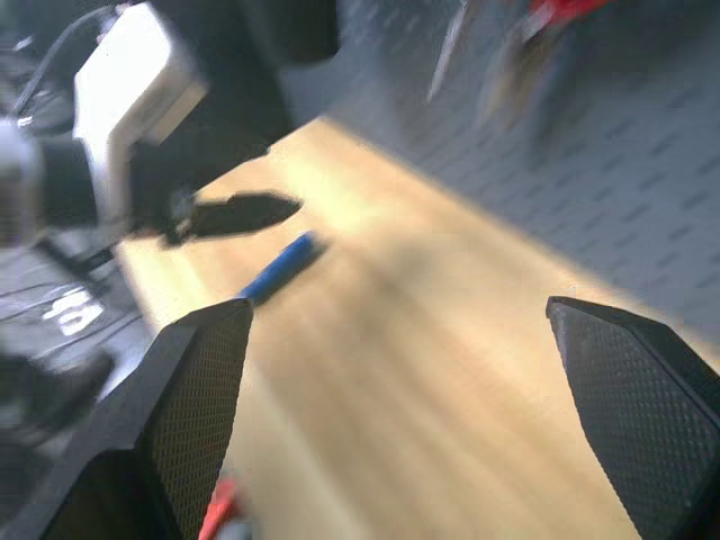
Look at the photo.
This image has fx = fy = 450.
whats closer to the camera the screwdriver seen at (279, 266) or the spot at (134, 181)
the spot at (134, 181)
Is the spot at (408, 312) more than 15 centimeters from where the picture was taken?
yes
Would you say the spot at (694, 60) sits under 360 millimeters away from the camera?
yes
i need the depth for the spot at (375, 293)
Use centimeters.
around 36.1 centimeters
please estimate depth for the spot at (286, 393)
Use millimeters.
around 324 millimeters
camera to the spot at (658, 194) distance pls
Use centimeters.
around 22.9 centimeters
